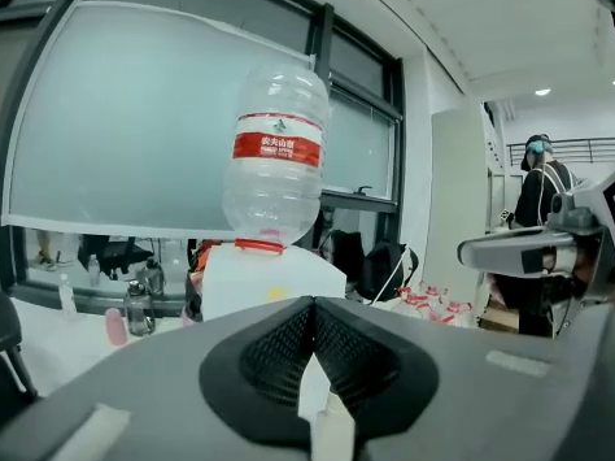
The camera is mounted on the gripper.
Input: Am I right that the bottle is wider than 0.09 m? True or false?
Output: true
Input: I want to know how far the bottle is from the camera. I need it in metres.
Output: around 0.378 m
